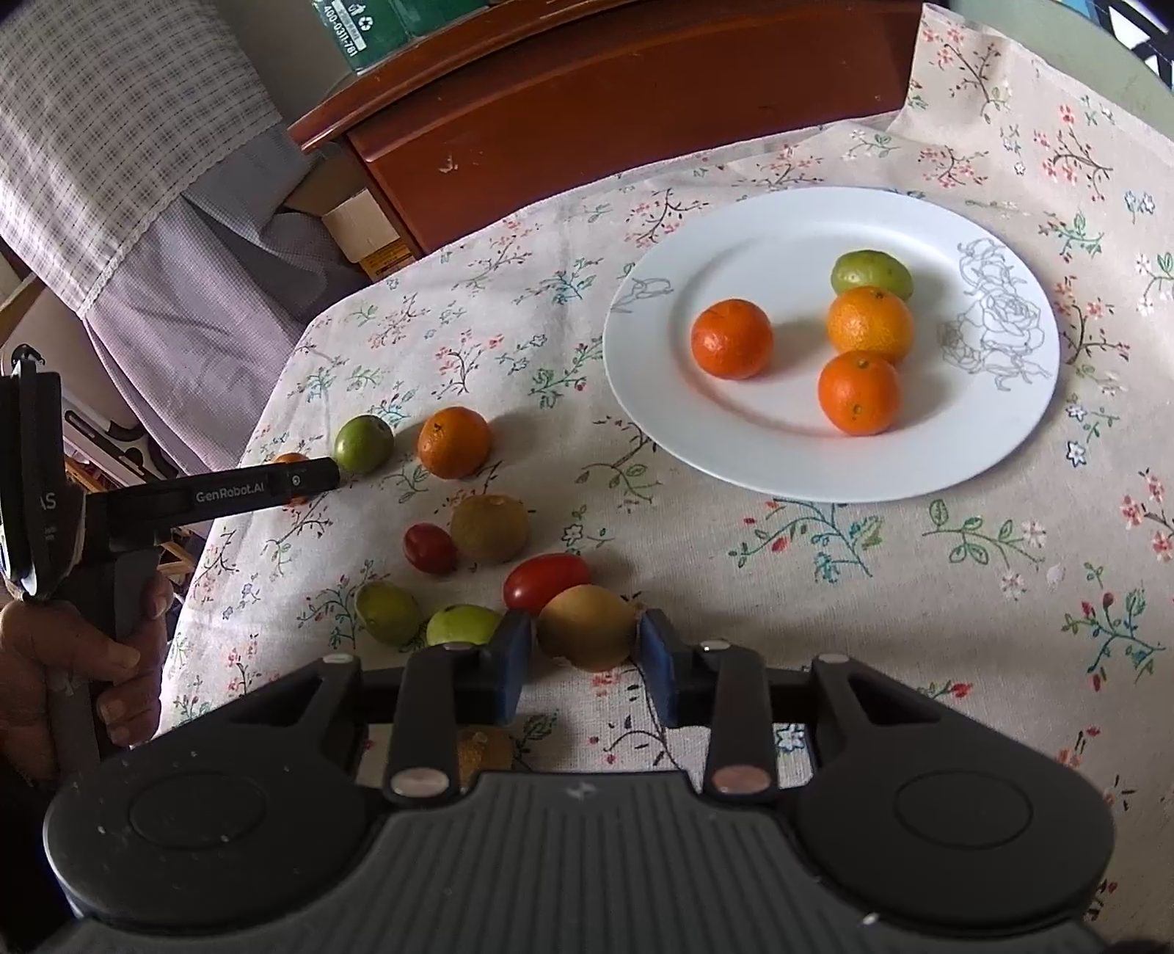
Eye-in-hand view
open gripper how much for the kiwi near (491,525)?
Maybe 0.030 metres.

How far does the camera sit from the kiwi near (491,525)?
Close to 0.198 metres.

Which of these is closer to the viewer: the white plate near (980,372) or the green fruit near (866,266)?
That would be the white plate.

